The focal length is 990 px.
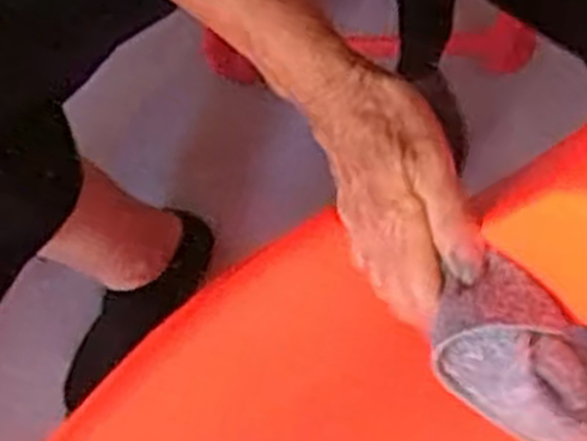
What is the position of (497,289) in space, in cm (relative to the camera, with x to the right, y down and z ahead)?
(8.9, 2.9, 43.1)

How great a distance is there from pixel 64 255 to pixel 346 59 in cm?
31.6

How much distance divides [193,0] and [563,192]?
17.8 cm

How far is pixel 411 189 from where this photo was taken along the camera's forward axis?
1.421ft

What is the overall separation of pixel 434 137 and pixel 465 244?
0.049 m

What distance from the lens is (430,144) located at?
43.6 cm

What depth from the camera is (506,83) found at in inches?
33.91

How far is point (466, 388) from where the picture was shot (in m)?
0.437

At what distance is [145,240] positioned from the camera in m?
0.735

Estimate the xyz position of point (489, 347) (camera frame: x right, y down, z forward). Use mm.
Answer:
(85, 54, 431)

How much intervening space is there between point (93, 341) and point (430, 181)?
17.34 inches

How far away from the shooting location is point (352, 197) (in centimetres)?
46.1

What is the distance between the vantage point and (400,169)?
432 mm

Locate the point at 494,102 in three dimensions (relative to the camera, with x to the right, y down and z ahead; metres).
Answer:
(0.178, -0.105, 0.866)

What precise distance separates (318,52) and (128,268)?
34.4cm

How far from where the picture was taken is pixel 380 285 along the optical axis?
18.91 inches

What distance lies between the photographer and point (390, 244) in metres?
0.449
